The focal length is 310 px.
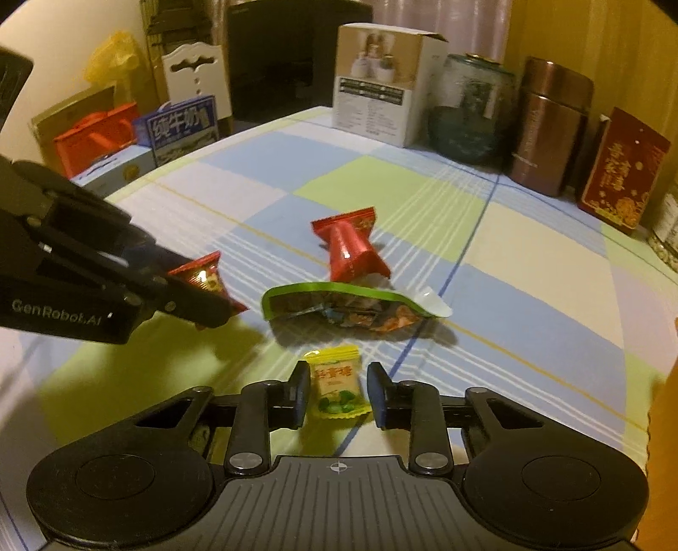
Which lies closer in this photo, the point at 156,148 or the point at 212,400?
the point at 212,400

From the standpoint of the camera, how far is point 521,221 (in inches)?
12.18

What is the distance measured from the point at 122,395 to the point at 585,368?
30.6 centimetres

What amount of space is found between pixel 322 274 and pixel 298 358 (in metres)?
0.072

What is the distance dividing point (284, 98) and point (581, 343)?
31.23 inches

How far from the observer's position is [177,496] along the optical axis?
0.043m

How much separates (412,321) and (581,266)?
22.5 centimetres

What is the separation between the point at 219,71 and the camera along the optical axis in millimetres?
1082

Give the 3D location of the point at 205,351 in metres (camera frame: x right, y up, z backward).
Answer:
(-0.078, -0.035, -0.176)

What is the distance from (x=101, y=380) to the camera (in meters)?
0.152

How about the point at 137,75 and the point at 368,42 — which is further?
the point at 137,75

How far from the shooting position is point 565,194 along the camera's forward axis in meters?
0.380

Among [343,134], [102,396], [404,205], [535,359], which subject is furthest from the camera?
[343,134]

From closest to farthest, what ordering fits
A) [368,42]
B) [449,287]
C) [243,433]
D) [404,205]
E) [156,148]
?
[243,433] → [449,287] → [404,205] → [368,42] → [156,148]

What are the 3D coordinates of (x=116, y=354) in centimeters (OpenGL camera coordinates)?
(-14.3, -3.9, -16.7)

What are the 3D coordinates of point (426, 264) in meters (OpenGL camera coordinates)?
(0.072, 0.023, -0.246)

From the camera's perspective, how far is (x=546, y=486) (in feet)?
0.140

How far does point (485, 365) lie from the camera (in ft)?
0.581

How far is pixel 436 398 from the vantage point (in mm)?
85

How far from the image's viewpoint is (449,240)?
0.891 ft

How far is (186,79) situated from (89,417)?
134.8cm

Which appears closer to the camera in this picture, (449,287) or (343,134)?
(449,287)

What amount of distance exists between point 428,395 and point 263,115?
0.874 metres
